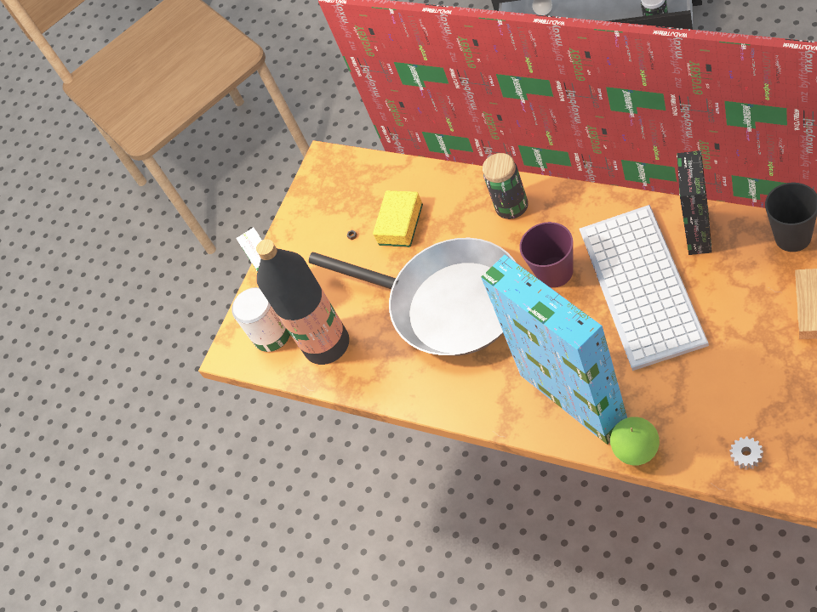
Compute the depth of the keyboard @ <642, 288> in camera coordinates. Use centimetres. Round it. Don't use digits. two hundred seventeen centimetres
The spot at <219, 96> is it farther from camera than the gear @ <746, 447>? yes
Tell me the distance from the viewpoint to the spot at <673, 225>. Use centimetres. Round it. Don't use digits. two hundred twenty-three centimetres
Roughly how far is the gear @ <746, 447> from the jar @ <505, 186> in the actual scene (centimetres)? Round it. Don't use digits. sixty-two centimetres
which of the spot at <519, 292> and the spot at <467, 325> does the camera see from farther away the spot at <467, 325>
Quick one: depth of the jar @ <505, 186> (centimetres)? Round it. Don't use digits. two hundred twenty-five centimetres
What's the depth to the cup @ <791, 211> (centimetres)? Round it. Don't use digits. two hundred fifteen centimetres
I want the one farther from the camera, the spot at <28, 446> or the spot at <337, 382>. the spot at <28, 446>
